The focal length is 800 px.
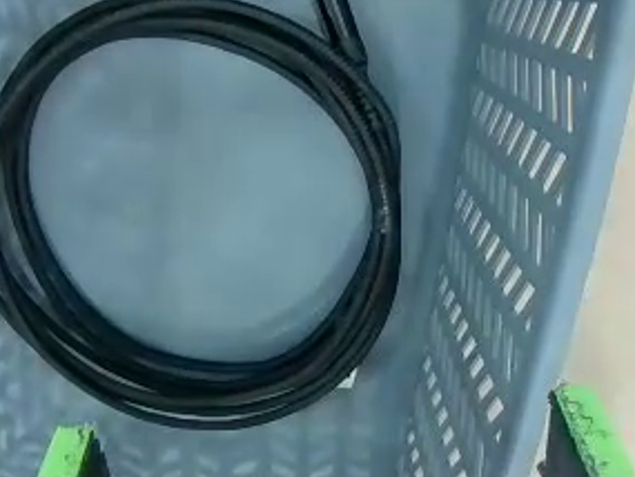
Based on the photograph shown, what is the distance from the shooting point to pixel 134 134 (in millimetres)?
301

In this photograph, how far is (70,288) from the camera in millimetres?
319

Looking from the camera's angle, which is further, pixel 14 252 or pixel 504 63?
pixel 14 252

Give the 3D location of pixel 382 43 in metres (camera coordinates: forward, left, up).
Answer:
(0.288, -0.024, 0.072)

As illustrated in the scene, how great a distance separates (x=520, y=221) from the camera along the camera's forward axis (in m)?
0.219

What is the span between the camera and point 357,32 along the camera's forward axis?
28.7cm

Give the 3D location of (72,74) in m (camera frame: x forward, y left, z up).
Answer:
(0.292, 0.094, 0.062)

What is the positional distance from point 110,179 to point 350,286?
104mm

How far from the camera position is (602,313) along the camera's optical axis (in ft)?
1.078

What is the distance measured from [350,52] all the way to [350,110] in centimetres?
2.2

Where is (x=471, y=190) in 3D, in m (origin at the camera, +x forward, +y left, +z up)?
(0.280, -0.054, 0.017)

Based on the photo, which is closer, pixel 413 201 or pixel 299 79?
pixel 299 79

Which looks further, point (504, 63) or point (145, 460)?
point (145, 460)

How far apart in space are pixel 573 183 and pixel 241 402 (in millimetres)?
186

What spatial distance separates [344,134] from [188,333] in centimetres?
10.7

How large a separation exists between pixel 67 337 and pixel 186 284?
0.054 meters

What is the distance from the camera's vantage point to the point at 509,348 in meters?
0.216

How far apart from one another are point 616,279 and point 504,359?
0.129m

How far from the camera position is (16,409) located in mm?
340

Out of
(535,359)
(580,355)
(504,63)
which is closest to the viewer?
(535,359)

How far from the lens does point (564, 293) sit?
7.38 inches

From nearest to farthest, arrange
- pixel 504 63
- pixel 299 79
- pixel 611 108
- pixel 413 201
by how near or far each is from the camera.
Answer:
pixel 611 108
pixel 504 63
pixel 299 79
pixel 413 201

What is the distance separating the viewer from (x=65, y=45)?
27.6cm
